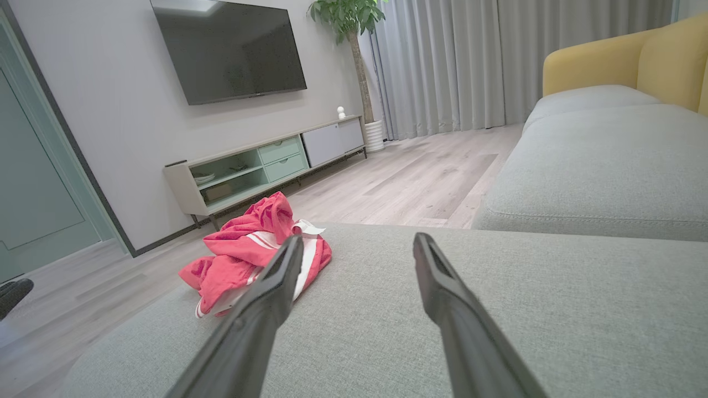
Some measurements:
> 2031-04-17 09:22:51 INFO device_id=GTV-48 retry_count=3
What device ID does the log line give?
The device ID is GTV-48.
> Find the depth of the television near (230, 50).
2.11 m.
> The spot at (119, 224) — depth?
1.74 m.
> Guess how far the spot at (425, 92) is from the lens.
3.50 m.
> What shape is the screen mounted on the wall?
The screen on the wall is rectangular.
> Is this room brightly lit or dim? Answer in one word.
Bright
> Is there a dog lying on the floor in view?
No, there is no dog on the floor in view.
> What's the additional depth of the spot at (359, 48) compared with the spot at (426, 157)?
0.85 m.
